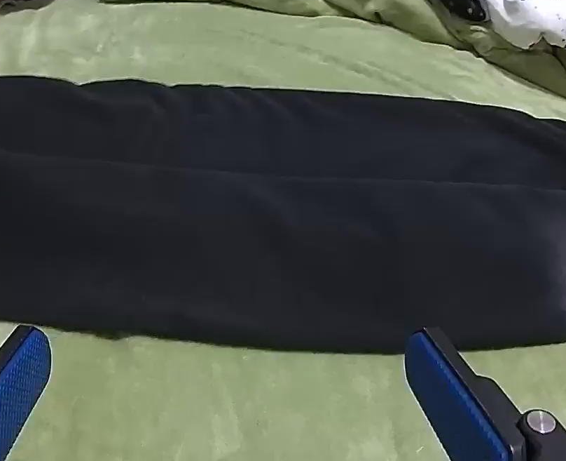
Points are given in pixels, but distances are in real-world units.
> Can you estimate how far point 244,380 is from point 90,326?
~10.3 cm
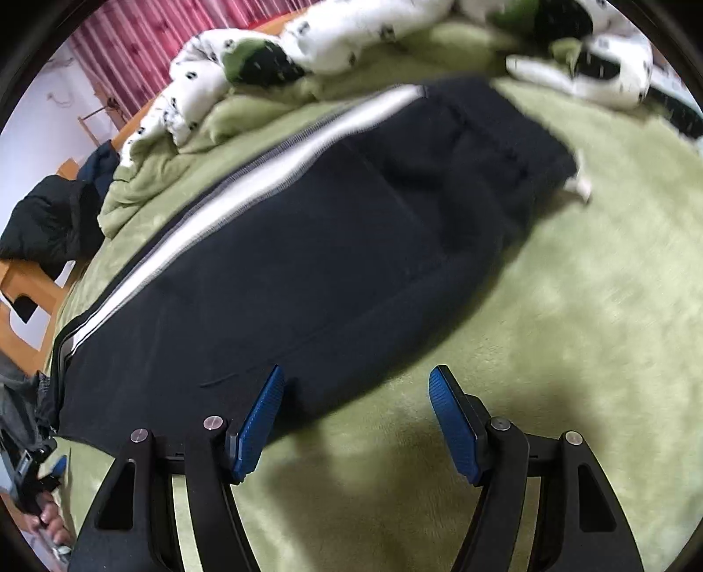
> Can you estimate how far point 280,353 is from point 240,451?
~7.6 cm
